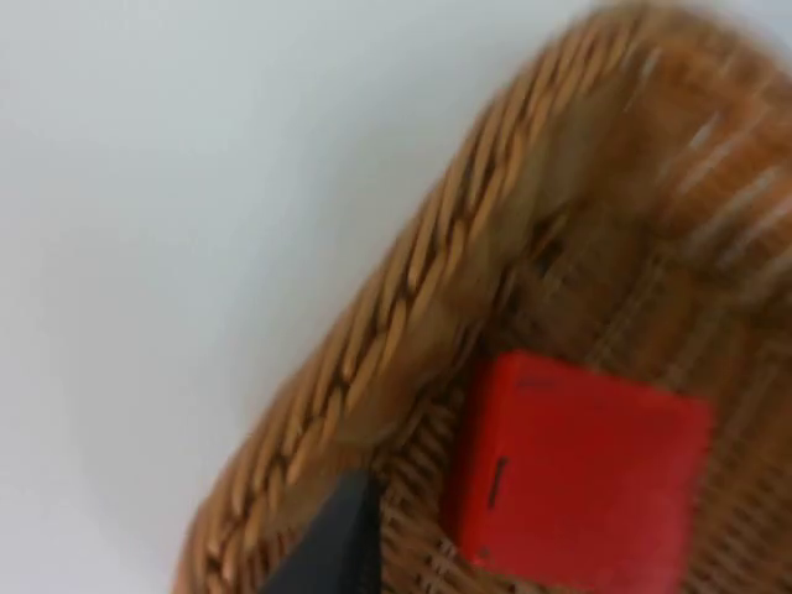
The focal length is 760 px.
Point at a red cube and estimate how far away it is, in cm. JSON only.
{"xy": [571, 491], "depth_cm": 18.0}
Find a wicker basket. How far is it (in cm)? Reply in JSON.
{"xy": [603, 229], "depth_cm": 23.2}
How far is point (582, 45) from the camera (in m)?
0.177
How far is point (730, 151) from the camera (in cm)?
19.3
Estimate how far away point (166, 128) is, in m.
0.231
